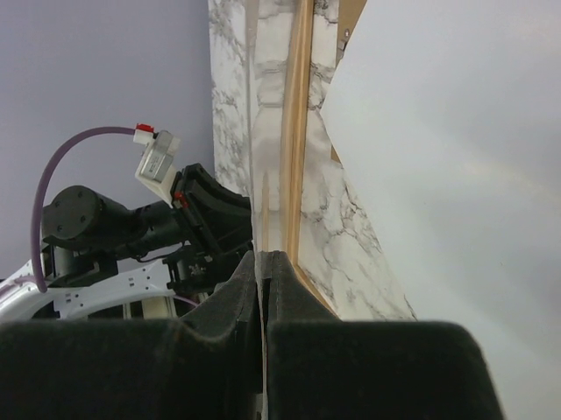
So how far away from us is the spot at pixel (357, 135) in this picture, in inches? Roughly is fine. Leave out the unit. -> 11
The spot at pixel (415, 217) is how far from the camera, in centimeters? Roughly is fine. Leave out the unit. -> 24
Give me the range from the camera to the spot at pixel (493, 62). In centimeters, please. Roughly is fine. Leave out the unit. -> 17
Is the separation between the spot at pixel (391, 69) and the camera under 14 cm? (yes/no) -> no
